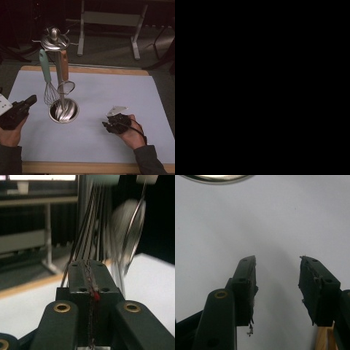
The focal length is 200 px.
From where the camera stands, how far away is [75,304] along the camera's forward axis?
8.2cm

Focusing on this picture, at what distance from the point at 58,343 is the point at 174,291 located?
21.82 inches

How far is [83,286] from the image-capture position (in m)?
0.086

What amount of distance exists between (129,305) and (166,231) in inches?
56.76

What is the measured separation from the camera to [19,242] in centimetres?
173.3

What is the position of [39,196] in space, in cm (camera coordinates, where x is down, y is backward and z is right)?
(-39.3, -116.1, -28.7)

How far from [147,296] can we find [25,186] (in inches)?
43.68

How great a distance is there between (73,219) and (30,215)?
61.8 cm

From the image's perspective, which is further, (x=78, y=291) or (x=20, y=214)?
(x=20, y=214)

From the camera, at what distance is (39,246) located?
1881 mm

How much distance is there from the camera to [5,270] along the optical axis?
1937 mm

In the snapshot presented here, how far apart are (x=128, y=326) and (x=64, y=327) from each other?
0.067 ft

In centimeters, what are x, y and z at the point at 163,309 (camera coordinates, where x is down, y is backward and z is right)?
(10.9, -47.0, 17.4)

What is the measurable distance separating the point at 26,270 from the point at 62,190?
3.101 feet

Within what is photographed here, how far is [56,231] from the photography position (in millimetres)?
2367

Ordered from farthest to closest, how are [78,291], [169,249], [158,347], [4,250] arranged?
[4,250] > [169,249] > [78,291] > [158,347]

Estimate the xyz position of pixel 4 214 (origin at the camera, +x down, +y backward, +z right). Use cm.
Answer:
(-46.1, -183.0, -80.0)

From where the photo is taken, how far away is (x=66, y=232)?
246.7cm

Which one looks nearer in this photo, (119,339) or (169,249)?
(119,339)

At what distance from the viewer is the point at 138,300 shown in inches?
19.50

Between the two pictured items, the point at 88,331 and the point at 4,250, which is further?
the point at 4,250

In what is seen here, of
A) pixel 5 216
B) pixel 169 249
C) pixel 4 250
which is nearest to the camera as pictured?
pixel 169 249

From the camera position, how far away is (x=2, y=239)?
1.630 metres
